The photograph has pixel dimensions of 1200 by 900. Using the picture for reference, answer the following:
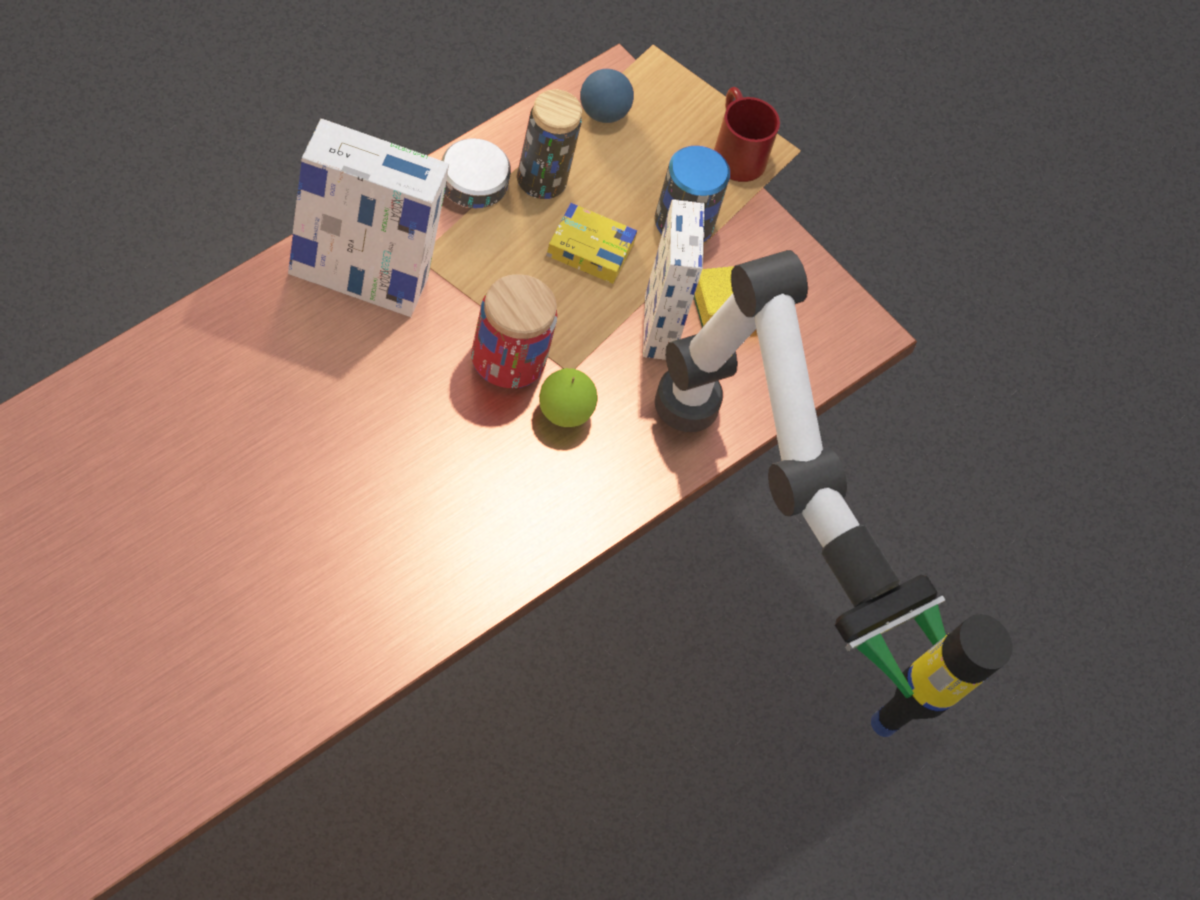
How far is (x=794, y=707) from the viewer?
4.272m

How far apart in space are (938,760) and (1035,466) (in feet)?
1.672

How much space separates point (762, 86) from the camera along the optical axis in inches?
190.59

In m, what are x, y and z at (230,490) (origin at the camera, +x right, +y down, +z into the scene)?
(-0.414, 0.045, 3.572)

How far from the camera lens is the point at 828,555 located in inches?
131.54

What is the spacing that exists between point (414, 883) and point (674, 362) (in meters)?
0.835

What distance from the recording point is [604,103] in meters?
3.881

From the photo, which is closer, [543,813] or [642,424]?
[642,424]

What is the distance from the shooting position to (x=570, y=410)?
143.31 inches

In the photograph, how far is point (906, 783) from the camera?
423.6cm

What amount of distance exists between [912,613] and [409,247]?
73.3cm

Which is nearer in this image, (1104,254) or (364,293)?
(364,293)

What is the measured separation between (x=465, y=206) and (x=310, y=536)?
0.498 metres

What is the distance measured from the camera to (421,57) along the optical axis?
4770mm

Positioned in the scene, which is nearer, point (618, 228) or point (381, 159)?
point (381, 159)

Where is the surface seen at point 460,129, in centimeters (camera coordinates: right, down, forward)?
(-20.6, -47.3, 470.8)

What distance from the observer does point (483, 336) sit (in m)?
3.642
